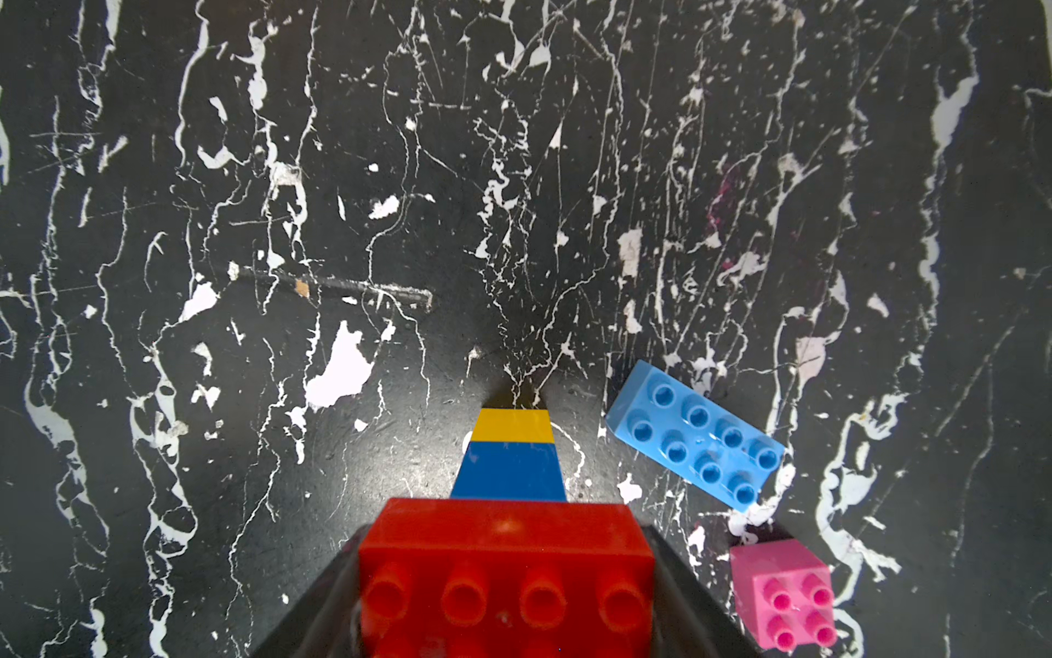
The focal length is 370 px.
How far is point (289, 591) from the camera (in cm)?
18.5
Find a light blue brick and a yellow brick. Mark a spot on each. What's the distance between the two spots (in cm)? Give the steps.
Light blue brick: pixel (697, 437), depth ≈ 15.4 cm
Yellow brick: pixel (513, 426), depth ≈ 15.3 cm
Difference across the image ≈ 7.7 cm
Depth difference = 15.4 - 15.3 = 0.1 cm
Total distance = √(difference across the image² + depth difference²) = √(7.7² + 0.1²) = 7.7 cm
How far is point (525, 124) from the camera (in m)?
0.16
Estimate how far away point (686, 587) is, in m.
0.07
